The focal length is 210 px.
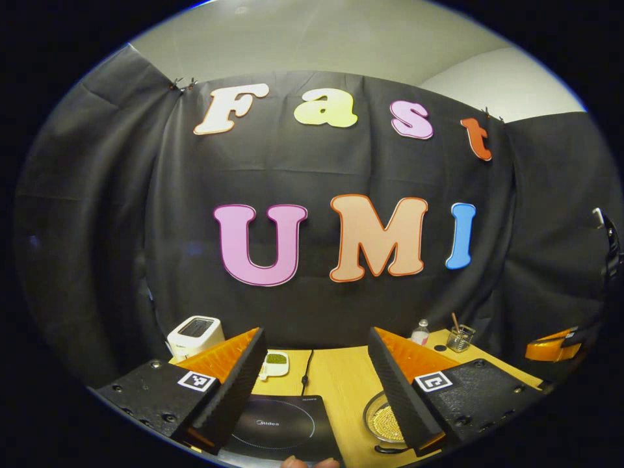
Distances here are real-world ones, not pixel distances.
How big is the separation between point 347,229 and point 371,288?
24.7 cm

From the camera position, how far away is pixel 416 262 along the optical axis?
0.652m

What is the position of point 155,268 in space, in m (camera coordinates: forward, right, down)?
(0.626, -0.606, 0.148)

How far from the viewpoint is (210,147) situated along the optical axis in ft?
2.041

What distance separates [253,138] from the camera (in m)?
0.625

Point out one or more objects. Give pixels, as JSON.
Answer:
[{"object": "pot", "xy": [382, 422]}, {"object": "cooktop", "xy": [275, 426]}]

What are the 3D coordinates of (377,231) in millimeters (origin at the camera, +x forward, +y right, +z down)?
(631, 207, -9)

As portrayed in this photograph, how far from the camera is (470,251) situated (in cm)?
67.1

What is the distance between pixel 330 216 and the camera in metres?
0.637

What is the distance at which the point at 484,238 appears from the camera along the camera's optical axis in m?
0.664

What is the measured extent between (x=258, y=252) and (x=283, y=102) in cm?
62.8

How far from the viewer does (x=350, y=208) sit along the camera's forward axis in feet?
2.034

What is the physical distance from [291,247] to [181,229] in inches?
15.86

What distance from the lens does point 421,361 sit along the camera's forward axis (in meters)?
0.080

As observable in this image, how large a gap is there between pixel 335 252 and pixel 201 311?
0.551 m
